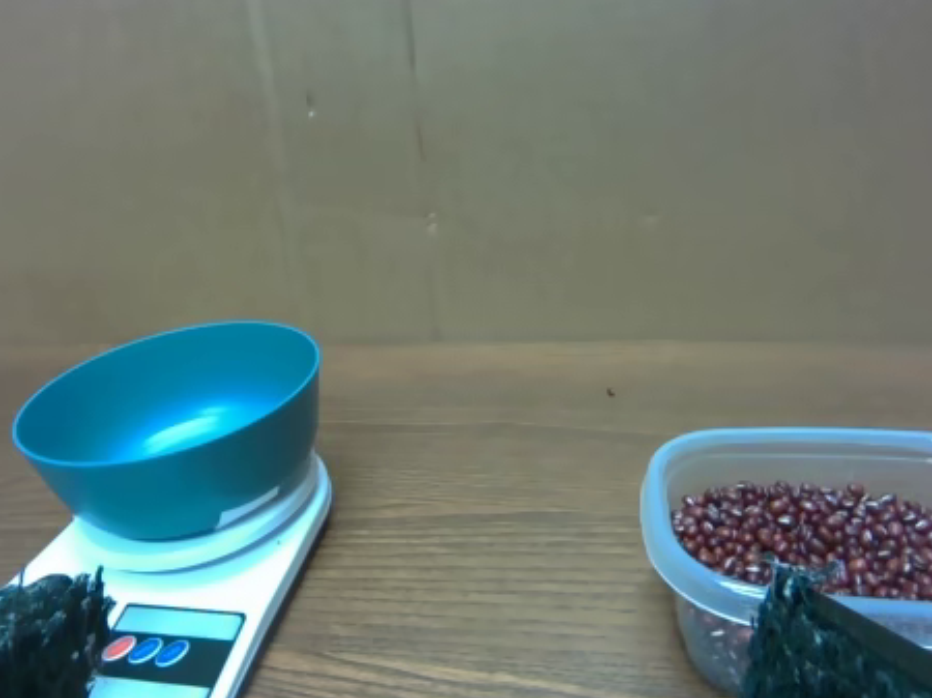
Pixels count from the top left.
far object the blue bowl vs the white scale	the blue bowl
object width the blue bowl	136 mm
